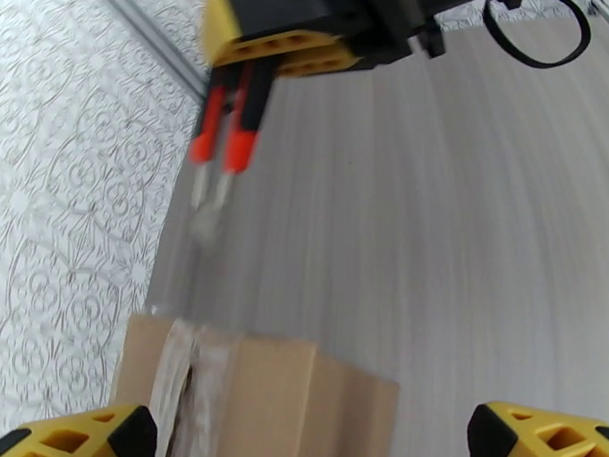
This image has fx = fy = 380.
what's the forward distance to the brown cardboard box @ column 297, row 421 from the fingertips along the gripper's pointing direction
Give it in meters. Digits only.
0.042
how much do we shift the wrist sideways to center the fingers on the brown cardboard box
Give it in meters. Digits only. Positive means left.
0.006
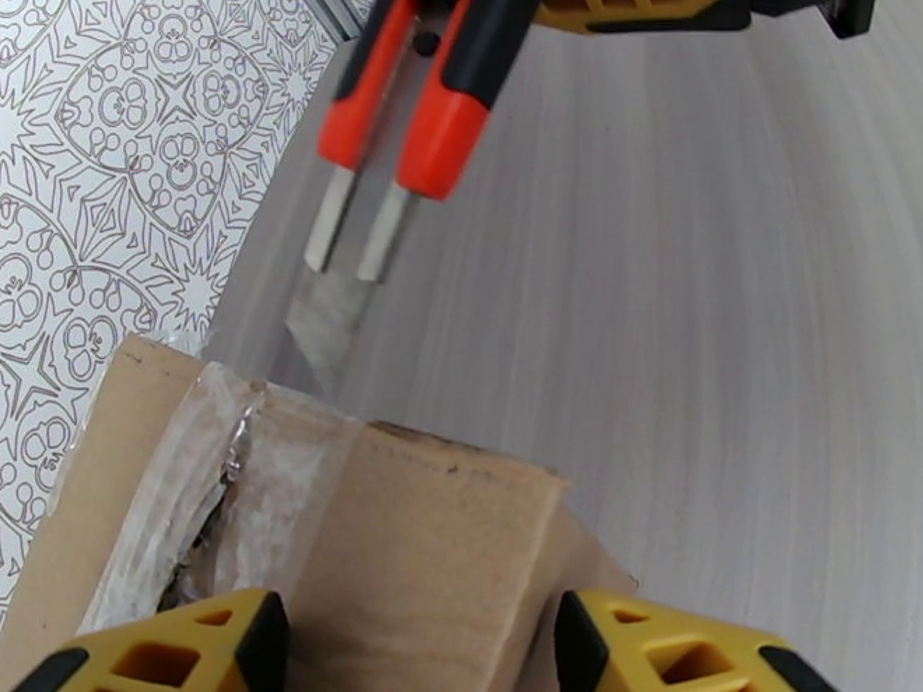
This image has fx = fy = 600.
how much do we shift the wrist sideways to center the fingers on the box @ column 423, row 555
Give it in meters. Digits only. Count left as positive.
0.001
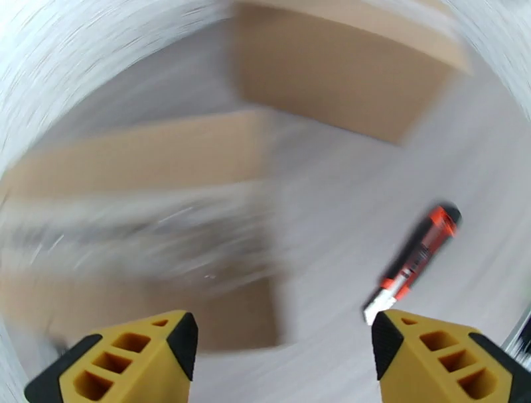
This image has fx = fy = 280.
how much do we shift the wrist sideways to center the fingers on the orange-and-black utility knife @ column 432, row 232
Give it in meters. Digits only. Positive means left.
-0.178
